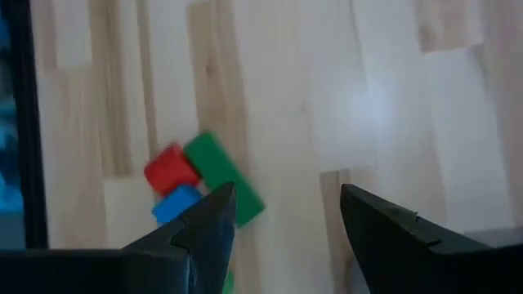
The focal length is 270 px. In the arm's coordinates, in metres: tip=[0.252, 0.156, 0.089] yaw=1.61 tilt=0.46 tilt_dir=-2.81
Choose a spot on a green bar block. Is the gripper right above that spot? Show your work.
Green bar block: pixel (204, 151)
Going straight down, the gripper lands at: (296, 183)
Error right in the image ≈ -0.067 m
Error up in the image ≈ 0.024 m
Image right, in the arm's axes = (cos(yaw), sin(yaw)) = (cos(1.61), sin(1.61)) = (-0.039, 0.999)
Image up, in the arm's axes = (-sin(yaw), cos(yaw)) = (-0.999, -0.039)
Move = error right * image right + error up * image up = -0.067 * (-0.039, 0.999) + 0.024 * (-0.999, -0.039) = (-0.021, -0.068) m
New position = tip + move = (0.252, 0.156) + (-0.021, -0.068) = (0.231, 0.088) m
Length of the move = sqrt((-0.021)^2 + (-0.068)^2) = 0.071 m
Lined up (within 0.02 m)? 0.071 >= 0.02, so no
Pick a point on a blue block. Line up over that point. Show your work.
Blue block: pixel (185, 195)
Going straight down, the gripper lands at: (296, 183)
Error right in the image ≈ -0.077 m
Error up in the image ≈ -0.008 m
Image right, in the arm's axes = (cos(yaw), sin(yaw)) = (cos(1.61), sin(1.61)) = (-0.039, 0.999)
Image up, in the arm's axes = (-sin(yaw), cos(yaw)) = (-0.999, -0.039)
Move = error right * image right + error up * image up = -0.077 * (-0.039, 0.999) + (-0.008) * (-0.999, -0.039) = (0.011, -0.077) m
New position = tip + move = (0.252, 0.156) + (0.011, -0.077) = (0.263, 0.079) m
Length of the move = sqrt(0.011^2 + (-0.077)^2) = 0.078 m
Lined up before the move (within 0.02 m)? 0.078 >= 0.02, so no
